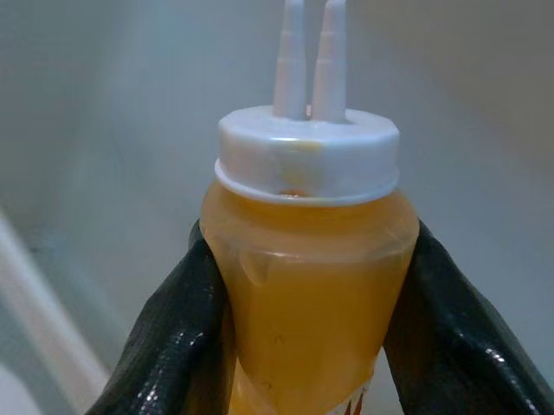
How far off is the point at (x=417, y=294) from whoever took this picture (cm)?

6.2

How far off is the point at (x=281, y=130) from whoever took this picture (cm)?

5.9

How far off is the point at (x=370, y=144) from whoever took this picture (cm)?

6.4

How far off is the point at (x=296, y=89) from whoever took this picture (cm)?

6.6

How far off is the point at (x=196, y=332) from whoever took this picture (cm)?

5.8

How far off is the point at (x=208, y=301) from whoever took this picture (cm)?

6.0

What's the z-distance of the point at (x=356, y=284) from the camera (cm)?

6.1

